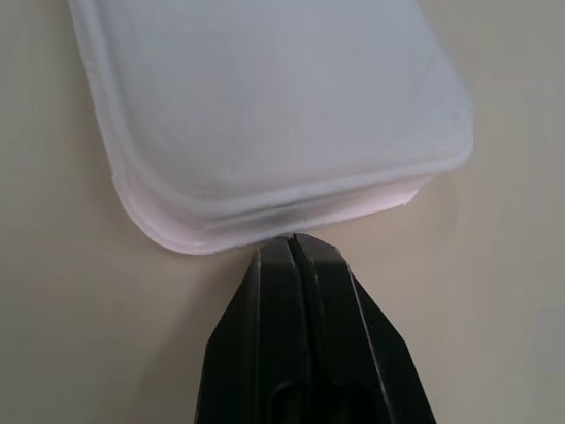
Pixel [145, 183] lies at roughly 3.0 inches from the camera.
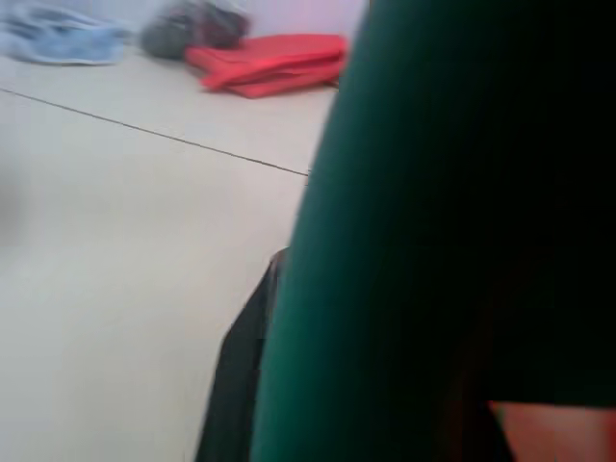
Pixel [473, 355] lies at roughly 2.6 inches from the camera.
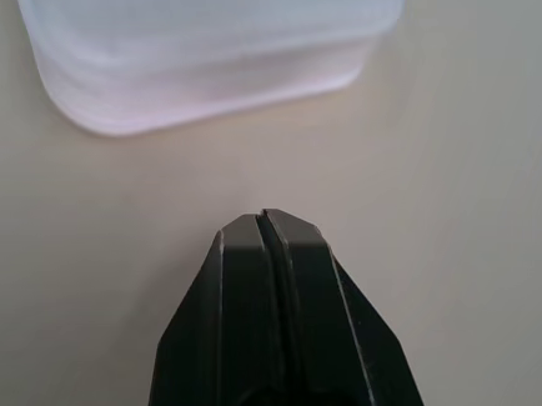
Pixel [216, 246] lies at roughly 3.0 inches from the camera.
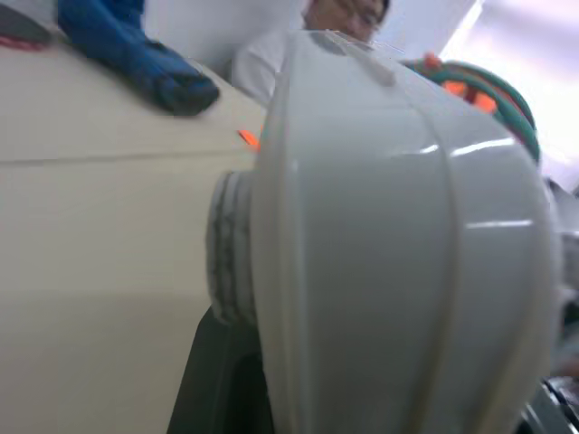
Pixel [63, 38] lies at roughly 19.8 inches from the camera.
